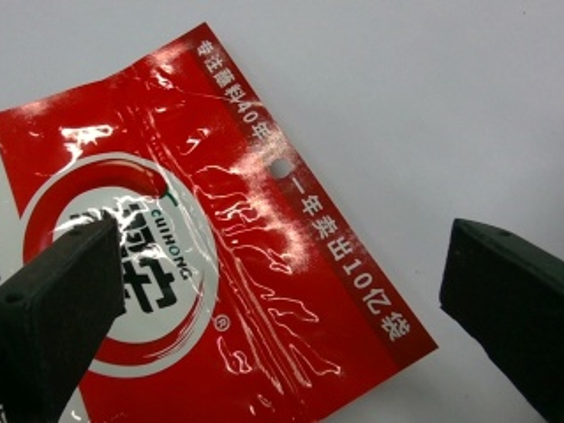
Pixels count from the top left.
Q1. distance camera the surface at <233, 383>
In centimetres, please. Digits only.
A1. 11.7

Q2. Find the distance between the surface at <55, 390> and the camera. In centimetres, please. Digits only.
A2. 5.9

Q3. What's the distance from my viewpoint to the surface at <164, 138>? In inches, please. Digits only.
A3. 5.9

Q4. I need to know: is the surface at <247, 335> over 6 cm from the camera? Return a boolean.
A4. true

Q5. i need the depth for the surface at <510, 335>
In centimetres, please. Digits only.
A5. 7.8

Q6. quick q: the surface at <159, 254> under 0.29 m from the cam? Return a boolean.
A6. true

